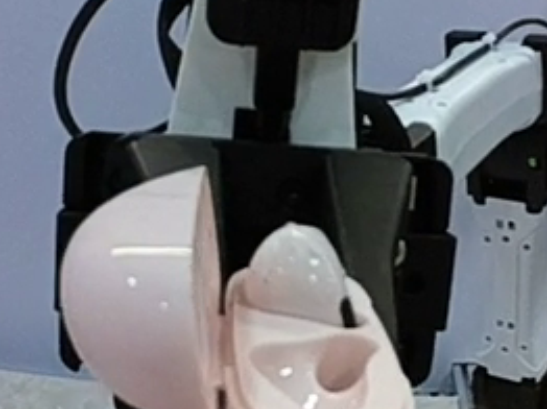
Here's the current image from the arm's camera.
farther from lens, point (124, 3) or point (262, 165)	point (124, 3)
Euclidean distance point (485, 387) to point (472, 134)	339 millimeters
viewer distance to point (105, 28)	838 millimeters
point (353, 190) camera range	152 millimeters
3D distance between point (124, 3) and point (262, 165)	722 millimeters
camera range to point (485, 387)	643 millimeters
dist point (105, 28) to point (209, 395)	823 millimeters
